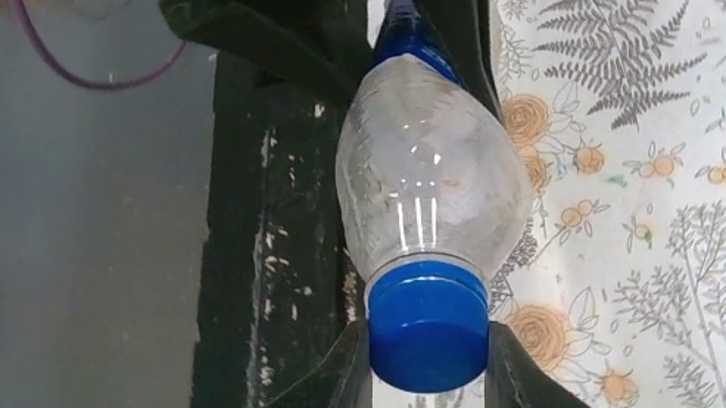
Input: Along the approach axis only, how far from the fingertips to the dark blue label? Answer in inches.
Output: roughly 4.3 in
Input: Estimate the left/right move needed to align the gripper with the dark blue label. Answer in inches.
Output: left 0.4 in
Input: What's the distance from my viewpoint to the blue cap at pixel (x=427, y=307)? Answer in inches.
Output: roughly 5.1 in
